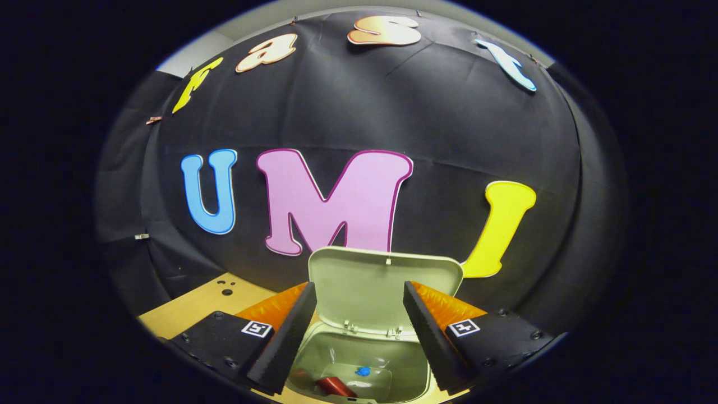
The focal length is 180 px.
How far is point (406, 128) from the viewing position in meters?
0.30

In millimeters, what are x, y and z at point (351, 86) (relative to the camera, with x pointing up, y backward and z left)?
(279, -289, 16)

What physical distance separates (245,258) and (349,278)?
508 millimetres

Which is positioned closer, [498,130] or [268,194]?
[498,130]

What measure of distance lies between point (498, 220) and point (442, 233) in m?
0.14

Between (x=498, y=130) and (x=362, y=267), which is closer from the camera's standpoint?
(x=362, y=267)

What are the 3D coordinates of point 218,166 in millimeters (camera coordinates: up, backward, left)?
(131, -383, 398)

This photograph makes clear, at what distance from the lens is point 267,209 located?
16.05 inches

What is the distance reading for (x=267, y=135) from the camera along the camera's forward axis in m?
0.35

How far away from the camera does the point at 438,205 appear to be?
33.3cm

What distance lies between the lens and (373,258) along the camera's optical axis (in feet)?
0.60

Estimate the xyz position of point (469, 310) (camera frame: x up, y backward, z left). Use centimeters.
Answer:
(-7.0, -7.6, -6.6)

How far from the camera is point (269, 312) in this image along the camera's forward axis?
8.2 cm

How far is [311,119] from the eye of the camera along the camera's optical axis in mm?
323

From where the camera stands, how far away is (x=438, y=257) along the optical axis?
0.17 metres

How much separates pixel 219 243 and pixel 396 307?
0.64 metres

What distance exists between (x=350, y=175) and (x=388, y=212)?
0.11m

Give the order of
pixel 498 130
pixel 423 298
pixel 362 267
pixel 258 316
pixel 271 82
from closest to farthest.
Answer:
pixel 258 316, pixel 423 298, pixel 362 267, pixel 498 130, pixel 271 82

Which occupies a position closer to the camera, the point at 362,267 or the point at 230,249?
the point at 362,267

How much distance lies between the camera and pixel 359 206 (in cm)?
35.9

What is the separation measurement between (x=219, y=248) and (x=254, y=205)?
1.098ft

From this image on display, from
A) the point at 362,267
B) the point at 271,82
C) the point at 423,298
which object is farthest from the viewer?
the point at 271,82

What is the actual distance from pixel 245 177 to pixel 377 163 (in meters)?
0.33
